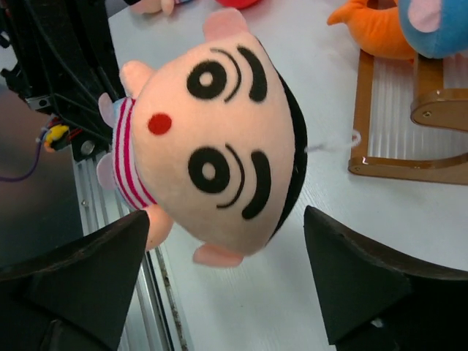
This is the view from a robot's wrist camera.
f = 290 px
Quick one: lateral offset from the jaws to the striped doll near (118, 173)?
7.3 cm left

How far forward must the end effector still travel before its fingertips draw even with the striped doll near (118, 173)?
approximately 4.5 cm

